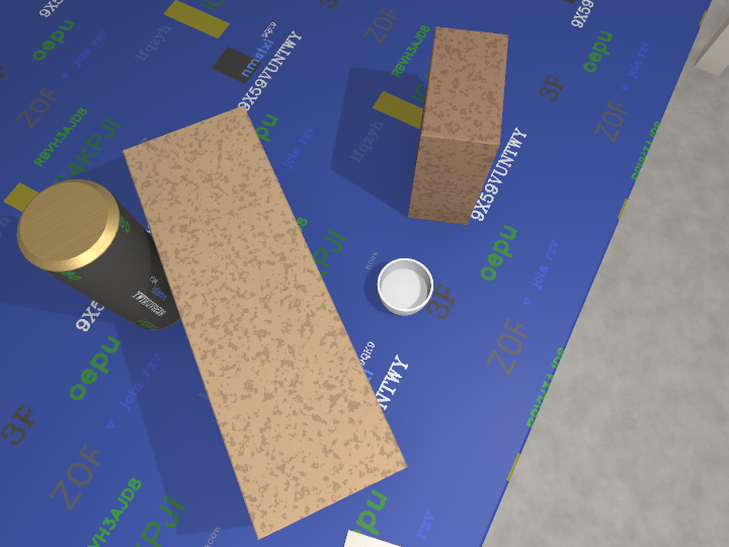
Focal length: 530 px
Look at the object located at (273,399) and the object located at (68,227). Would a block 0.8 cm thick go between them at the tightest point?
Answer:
No
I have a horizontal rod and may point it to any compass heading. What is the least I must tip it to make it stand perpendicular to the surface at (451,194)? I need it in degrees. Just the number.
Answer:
0
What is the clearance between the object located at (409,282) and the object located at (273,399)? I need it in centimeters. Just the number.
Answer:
3.7
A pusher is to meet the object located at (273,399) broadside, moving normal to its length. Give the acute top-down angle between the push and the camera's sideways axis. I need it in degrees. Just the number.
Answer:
23
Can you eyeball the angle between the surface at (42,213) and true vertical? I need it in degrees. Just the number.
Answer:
90
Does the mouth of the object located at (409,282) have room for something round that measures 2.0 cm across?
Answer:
Yes
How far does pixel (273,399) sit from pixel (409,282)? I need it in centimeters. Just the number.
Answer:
15.6
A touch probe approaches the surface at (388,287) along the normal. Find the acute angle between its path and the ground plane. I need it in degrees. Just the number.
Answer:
89
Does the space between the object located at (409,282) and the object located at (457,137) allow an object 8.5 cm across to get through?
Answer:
No
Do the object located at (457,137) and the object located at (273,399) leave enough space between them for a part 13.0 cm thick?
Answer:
No
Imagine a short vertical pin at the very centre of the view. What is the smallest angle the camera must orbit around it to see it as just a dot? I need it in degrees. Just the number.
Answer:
20
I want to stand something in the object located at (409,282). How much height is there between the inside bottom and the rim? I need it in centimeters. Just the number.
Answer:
1.4
